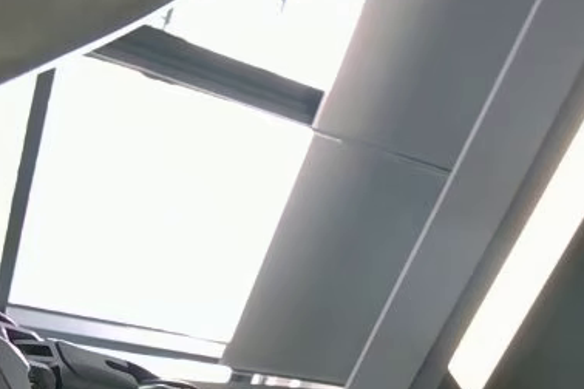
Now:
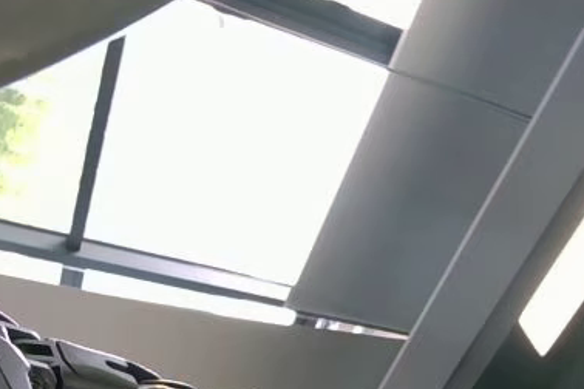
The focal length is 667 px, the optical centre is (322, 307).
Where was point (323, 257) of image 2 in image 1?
[257, 312]
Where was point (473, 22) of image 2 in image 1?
[390, 83]
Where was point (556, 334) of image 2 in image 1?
[484, 380]
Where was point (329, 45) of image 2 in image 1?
[254, 107]
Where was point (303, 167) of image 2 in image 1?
[233, 224]
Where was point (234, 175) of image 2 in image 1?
[164, 234]
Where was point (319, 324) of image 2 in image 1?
[255, 380]
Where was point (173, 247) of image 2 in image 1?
[105, 308]
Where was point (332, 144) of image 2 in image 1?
[261, 201]
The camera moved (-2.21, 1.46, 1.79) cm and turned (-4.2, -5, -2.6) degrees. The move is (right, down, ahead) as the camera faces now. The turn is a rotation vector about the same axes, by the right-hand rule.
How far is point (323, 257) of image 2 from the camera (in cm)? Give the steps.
Match in image 1: (257, 312)
Lens distortion: small
Without the rotation = (257, 312) rotated by (4.2, 5, 2.6) degrees = (316, 261)
Parallax in x = 316 − 323 = -7 px, too small to triangulate
Estimated depth ≈ 198.0 cm
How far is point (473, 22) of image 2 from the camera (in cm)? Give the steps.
Match in image 1: (390, 83)
Lens distortion: small
Without the rotation = (390, 83) rotated by (4.2, 5, 2.6) degrees = (464, 28)
Parallax in x = 464 − 473 = -9 px, too small to triangulate
Estimated depth ≈ 167.7 cm
